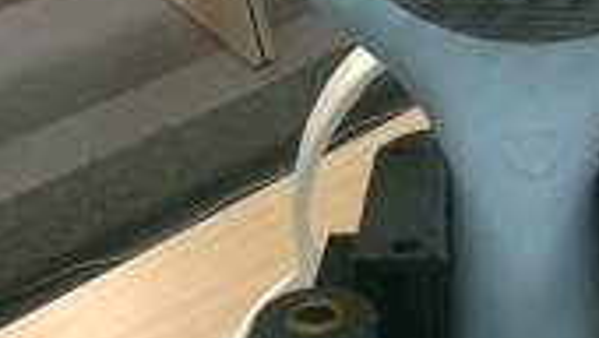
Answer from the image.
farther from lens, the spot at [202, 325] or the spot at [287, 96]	The spot at [287, 96]
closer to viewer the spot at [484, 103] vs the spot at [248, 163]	The spot at [484, 103]
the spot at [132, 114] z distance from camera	177 cm
